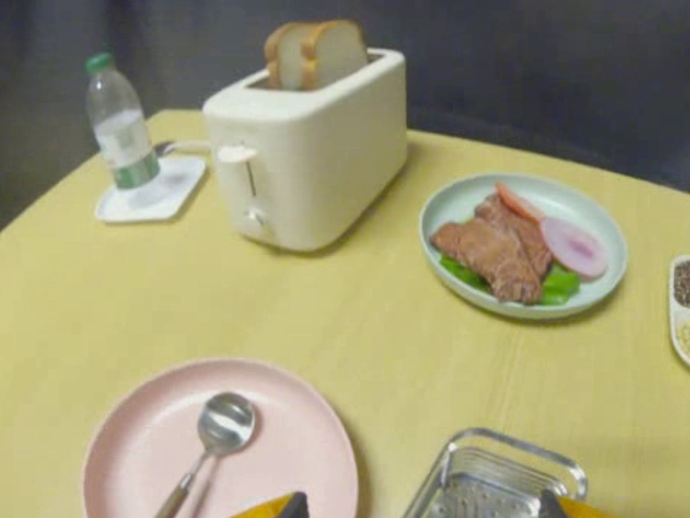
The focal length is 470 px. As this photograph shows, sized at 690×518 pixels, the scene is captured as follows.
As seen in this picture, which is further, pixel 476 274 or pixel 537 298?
pixel 476 274

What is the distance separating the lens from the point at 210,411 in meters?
0.326

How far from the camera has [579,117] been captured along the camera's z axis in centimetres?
56.5

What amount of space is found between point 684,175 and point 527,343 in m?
0.419

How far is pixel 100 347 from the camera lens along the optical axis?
1.354 ft

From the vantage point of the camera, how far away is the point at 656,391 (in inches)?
11.68

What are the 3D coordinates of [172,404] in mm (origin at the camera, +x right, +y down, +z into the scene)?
(-139, 123, 338)

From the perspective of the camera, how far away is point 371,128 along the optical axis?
45.9 cm

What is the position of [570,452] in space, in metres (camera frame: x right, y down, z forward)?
(0.153, 0.152, 0.275)

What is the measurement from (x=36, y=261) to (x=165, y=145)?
0.986 feet

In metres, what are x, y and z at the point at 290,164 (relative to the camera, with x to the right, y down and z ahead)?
(-0.048, -0.091, 0.391)

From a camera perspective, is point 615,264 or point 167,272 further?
point 167,272

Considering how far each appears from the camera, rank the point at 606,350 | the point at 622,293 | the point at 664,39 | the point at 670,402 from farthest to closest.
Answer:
the point at 664,39 > the point at 622,293 > the point at 606,350 > the point at 670,402

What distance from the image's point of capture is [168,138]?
2.499 feet

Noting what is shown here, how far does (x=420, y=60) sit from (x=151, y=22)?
57.0 cm

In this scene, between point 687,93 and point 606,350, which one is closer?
point 606,350

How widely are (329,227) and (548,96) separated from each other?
1.243ft

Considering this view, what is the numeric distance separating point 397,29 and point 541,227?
0.412m

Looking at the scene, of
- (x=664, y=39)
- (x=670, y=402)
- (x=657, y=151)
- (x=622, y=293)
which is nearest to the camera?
(x=670, y=402)

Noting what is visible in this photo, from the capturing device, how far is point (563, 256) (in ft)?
1.272

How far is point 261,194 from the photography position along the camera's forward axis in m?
0.426

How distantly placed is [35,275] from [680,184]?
0.874 m

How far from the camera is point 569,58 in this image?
1.685 ft
